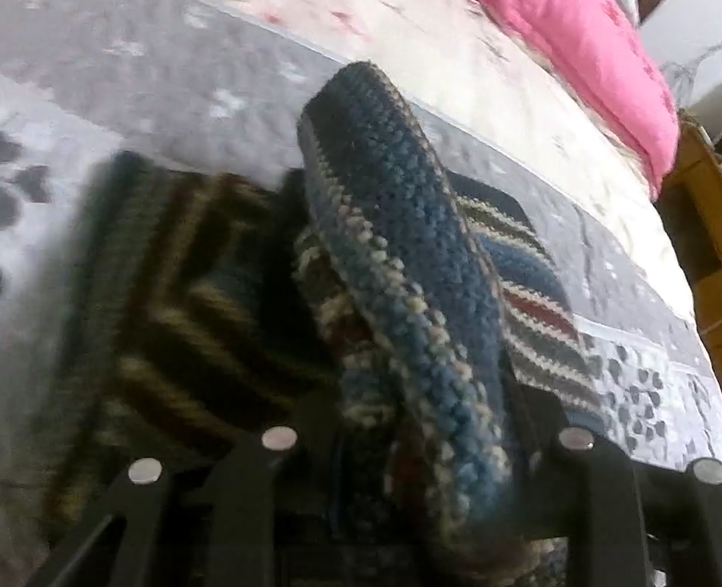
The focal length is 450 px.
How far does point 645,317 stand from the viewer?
1.554 ft

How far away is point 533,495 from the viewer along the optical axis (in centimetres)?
7.1

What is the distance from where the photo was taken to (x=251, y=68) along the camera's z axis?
0.28m

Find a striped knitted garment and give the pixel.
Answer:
[417,277]

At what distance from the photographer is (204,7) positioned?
274 mm

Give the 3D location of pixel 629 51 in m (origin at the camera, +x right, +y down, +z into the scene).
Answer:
(0.544, -0.493, 0.709)

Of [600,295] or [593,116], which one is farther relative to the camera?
[593,116]

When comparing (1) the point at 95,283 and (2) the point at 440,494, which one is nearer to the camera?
(2) the point at 440,494

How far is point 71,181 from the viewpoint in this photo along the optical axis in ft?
0.65

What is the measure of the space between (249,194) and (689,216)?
86.32 inches

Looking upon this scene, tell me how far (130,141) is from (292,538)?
0.23m

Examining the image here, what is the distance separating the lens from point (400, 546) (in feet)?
0.27

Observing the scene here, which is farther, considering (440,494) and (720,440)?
(720,440)

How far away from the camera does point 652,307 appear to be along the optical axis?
49.6 cm

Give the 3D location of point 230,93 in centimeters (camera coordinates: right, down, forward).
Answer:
(-9.0, -12.9, 26.9)

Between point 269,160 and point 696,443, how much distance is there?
2.051 ft

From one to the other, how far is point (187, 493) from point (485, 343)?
0.07 metres

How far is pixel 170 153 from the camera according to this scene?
0.781ft
